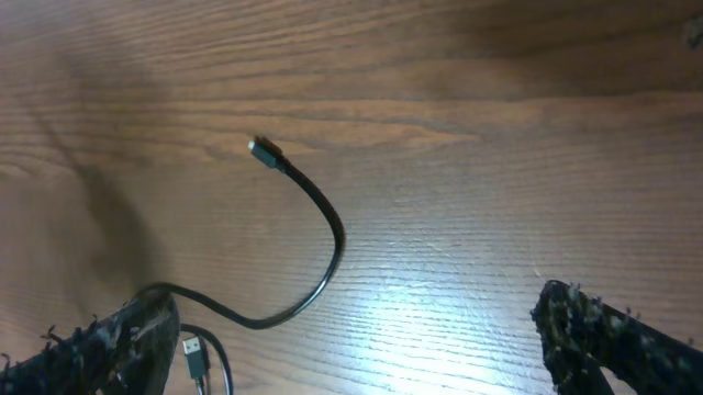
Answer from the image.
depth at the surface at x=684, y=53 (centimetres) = 17.6
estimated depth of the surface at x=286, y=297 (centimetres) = 27.2
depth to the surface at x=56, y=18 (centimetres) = 34.2
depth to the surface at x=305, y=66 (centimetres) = 25.1
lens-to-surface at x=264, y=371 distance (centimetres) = 28.5
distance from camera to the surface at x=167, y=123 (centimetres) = 30.1
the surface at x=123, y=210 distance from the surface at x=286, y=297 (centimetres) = 18.3
